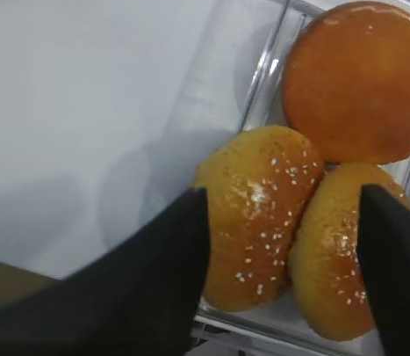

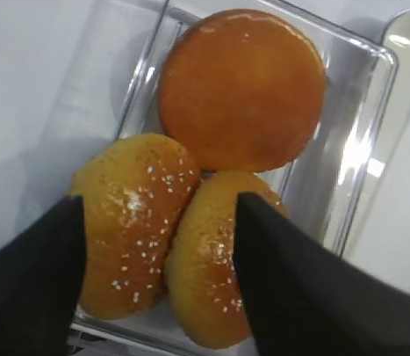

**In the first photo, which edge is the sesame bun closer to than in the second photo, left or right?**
right

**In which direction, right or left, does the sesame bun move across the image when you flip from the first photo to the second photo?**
left

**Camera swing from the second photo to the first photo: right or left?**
left

